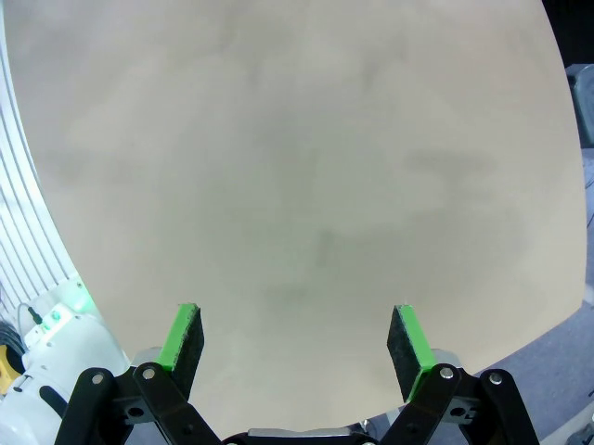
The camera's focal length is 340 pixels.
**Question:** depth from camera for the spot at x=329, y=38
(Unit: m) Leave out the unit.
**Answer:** 0.261

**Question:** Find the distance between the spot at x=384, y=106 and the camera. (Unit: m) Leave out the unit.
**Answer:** 0.281

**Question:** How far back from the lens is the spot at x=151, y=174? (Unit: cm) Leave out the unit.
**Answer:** 28.4

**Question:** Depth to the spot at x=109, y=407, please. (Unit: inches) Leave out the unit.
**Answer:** 3.1

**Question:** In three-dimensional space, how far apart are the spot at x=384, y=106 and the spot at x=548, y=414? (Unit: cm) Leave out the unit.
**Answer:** 270.5

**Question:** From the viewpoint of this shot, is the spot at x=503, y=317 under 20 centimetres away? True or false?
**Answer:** false

